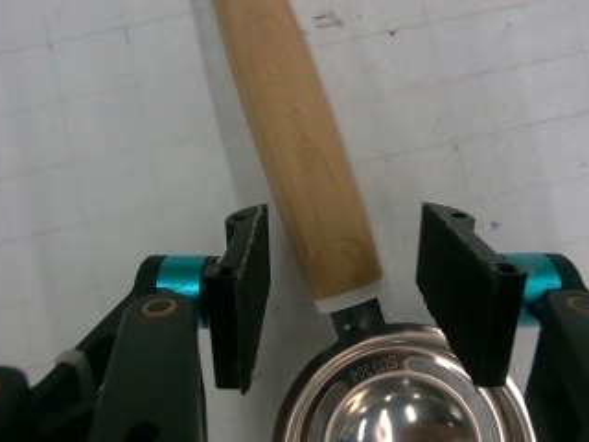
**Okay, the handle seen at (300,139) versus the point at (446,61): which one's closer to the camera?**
Pretty sure it's the handle seen at (300,139).

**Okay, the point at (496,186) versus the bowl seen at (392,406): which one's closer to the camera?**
Pretty sure it's the bowl seen at (392,406).

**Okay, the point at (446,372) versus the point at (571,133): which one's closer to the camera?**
Pretty sure it's the point at (446,372).

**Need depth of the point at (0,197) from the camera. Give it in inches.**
I'd say 5.0 inches.

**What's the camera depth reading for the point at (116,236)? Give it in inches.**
Somewhere near 5.0 inches.

